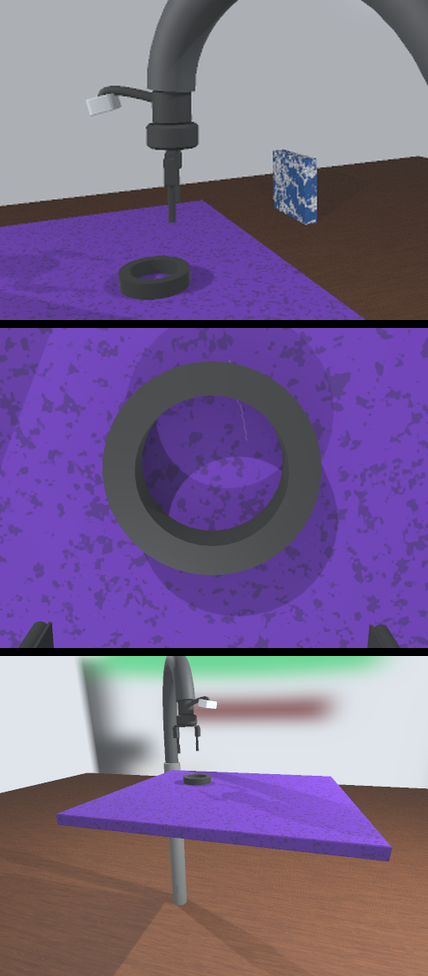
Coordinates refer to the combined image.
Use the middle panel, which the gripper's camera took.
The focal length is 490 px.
sideways move to the roll of tape at <181, 537>:
left: 16 mm
fingertip plane to the roll of tape at <181, 537>:
91 mm
